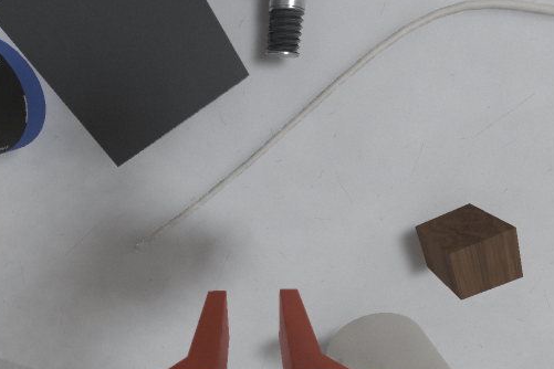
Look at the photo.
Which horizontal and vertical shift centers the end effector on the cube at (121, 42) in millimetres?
Left by 42 mm, up by 85 mm.
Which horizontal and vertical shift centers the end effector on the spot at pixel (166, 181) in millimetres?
Left by 49 mm, up by 23 mm.
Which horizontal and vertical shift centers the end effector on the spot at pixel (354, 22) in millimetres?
Right by 50 mm, up by 103 mm.
